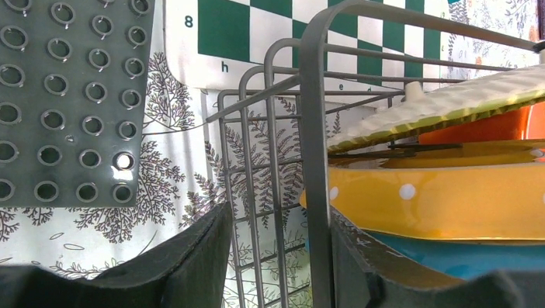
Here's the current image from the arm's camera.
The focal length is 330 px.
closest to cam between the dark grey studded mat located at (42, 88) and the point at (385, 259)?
the point at (385, 259)
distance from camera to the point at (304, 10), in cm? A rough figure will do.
25 cm
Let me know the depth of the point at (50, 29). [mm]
152 mm
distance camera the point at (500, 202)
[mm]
119 mm
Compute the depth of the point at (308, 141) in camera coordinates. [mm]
117 mm
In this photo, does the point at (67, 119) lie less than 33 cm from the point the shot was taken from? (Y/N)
Y
